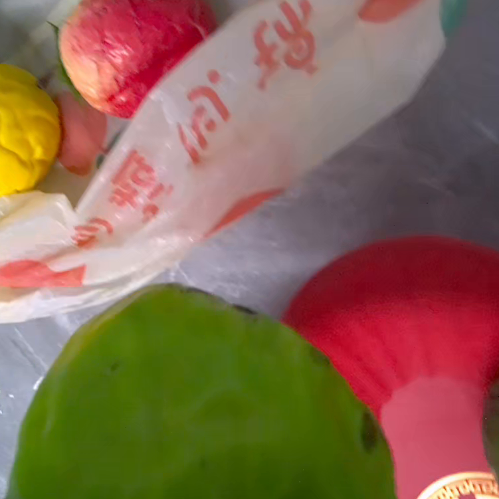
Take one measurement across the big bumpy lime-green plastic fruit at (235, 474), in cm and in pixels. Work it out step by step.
Physical size ≈ 6.4 cm
Edge pixels: (11, 474), (393, 474)
Size in pixels = 393 - 11 = 382 px
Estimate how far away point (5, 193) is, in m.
0.223
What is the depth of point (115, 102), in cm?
20.0
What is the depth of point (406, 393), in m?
0.195
